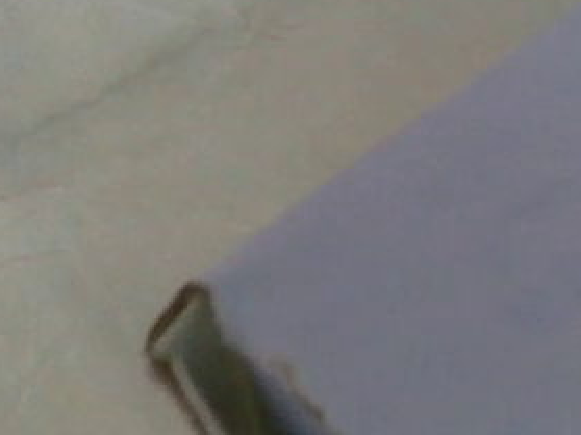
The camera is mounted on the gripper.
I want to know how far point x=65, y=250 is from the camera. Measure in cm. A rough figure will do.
18cm
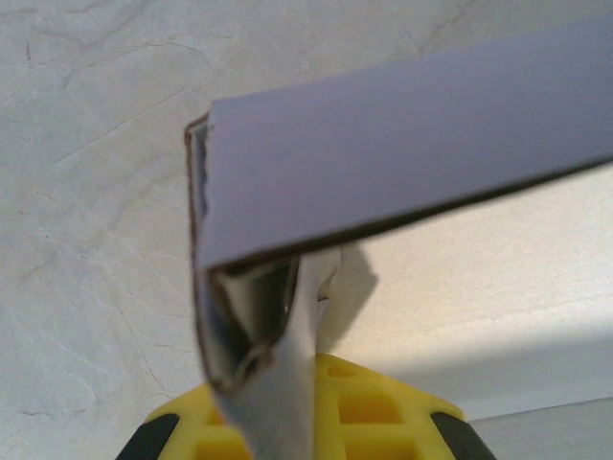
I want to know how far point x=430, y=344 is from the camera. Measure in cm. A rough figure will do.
16cm
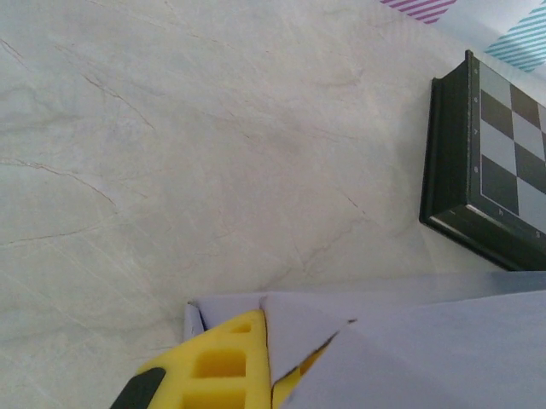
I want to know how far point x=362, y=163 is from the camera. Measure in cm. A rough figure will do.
27cm
